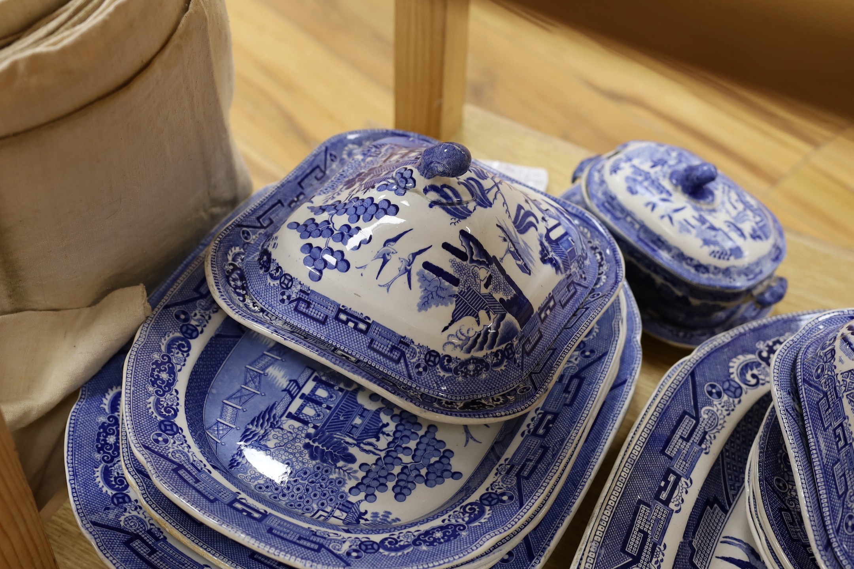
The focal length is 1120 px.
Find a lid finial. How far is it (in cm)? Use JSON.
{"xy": [444, 160], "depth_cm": 63.9}
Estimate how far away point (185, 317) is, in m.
0.68
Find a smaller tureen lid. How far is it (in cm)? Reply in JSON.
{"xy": [683, 214], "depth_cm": 78.8}
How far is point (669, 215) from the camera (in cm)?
78.8
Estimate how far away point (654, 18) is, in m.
0.47
